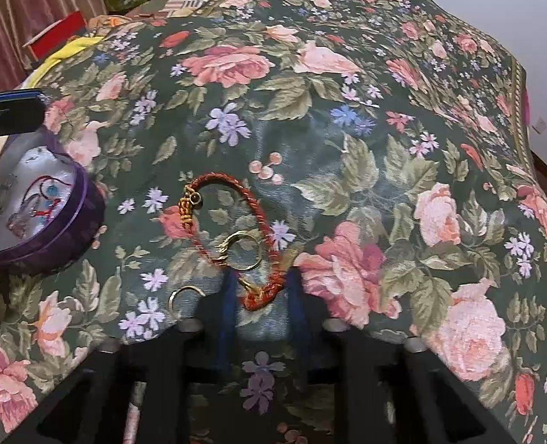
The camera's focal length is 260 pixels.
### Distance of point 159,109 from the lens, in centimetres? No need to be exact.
15 cm

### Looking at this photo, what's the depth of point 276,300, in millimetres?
122 mm

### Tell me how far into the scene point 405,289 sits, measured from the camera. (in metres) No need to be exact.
0.11 m

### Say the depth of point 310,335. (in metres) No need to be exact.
0.08 m

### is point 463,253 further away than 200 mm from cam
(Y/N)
N

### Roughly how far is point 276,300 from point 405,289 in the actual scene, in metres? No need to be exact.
0.06 m

